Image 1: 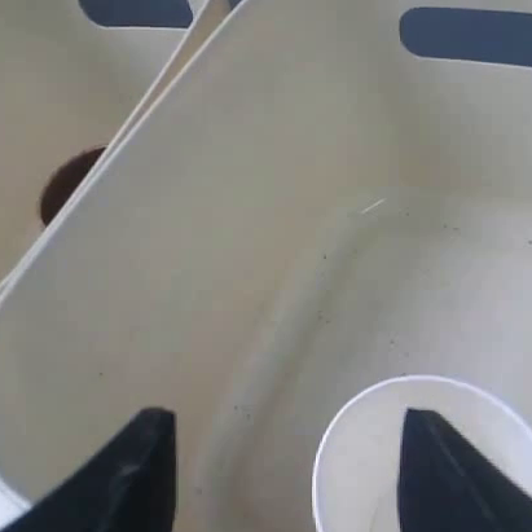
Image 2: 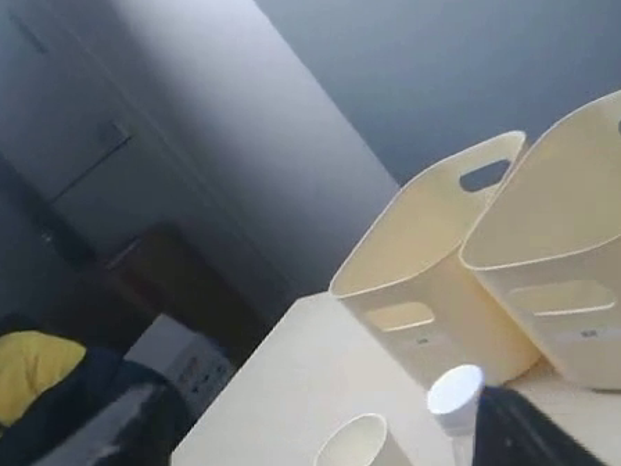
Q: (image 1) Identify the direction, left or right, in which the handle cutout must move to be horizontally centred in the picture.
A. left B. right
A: A.
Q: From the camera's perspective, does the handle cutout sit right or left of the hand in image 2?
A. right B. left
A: A.
